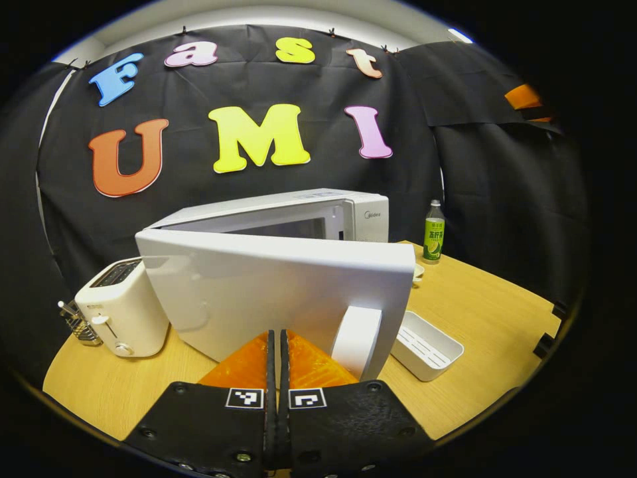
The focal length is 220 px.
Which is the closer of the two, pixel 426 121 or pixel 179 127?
pixel 179 127

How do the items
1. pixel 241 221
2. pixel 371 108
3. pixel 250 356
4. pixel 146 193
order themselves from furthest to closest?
pixel 371 108
pixel 146 193
pixel 241 221
pixel 250 356

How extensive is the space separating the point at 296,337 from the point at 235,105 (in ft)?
2.629

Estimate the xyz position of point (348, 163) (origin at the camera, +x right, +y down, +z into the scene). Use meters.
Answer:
(0.127, -0.331, 0.778)

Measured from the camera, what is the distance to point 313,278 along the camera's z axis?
128 millimetres

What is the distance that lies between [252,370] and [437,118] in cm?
116.3

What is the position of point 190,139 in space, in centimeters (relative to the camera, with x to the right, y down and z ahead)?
(-40.2, -38.1, 52.8)

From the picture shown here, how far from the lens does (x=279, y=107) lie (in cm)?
64.0

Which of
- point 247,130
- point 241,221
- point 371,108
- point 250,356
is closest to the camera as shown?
point 250,356

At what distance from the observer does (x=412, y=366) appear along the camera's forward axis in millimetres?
236

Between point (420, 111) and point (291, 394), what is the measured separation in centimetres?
114.7

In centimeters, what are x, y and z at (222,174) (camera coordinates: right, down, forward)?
(-30.6, -24.5, 61.2)

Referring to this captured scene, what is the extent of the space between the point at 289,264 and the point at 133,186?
67.9cm

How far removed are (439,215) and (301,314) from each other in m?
0.540

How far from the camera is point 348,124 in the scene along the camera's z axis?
2.464 ft

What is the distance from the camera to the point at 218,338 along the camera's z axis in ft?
0.686

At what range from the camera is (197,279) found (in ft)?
0.578

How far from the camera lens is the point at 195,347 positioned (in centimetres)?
26.9

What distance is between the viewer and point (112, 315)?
18.4 centimetres

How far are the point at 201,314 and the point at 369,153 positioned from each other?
0.855 m

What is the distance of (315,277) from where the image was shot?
5.00 inches

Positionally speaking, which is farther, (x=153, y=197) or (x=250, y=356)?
(x=153, y=197)

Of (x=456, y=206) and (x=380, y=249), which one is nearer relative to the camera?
(x=380, y=249)
